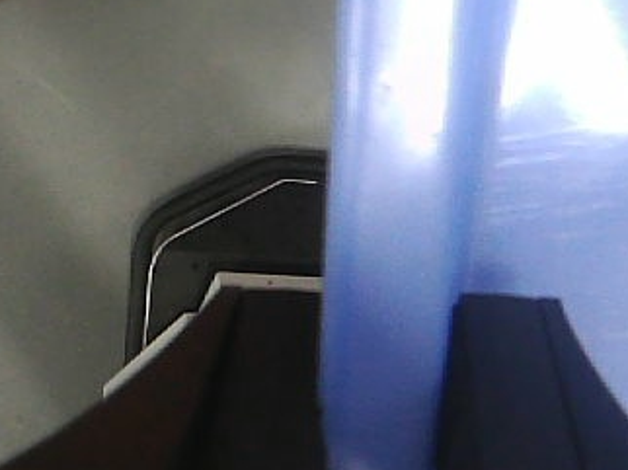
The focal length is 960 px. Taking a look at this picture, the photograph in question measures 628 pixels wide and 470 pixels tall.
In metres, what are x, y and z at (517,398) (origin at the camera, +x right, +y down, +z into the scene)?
(0.020, 0.016, 0.093)

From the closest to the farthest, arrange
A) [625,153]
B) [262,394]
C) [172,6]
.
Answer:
[262,394]
[625,153]
[172,6]

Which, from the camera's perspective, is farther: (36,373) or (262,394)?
(36,373)

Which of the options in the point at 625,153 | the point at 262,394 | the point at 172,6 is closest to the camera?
the point at 262,394

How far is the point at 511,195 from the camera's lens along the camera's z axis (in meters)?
0.142

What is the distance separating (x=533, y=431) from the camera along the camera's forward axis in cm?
8.8

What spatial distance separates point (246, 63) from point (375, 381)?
913mm

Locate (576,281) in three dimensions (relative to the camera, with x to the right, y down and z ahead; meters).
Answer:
(0.039, 0.007, 0.144)

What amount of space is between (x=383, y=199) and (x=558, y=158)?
0.045 meters

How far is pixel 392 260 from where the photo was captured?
10.7 centimetres

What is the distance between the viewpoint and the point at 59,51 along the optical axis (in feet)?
3.177

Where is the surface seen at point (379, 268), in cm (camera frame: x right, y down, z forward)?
(0.7, 0.4, 10.6)

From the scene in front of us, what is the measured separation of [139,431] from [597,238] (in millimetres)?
83

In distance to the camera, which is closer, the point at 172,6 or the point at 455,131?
the point at 455,131

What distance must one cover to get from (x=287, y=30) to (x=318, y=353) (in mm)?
924

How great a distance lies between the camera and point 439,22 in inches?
3.94

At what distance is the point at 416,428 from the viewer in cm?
10.7

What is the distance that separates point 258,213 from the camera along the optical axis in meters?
0.977

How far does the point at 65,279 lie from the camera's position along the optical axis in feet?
3.329

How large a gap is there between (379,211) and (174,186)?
2.938 feet

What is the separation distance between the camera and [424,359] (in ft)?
0.351

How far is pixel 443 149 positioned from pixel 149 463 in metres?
0.046

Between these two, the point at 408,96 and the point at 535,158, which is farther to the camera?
the point at 535,158
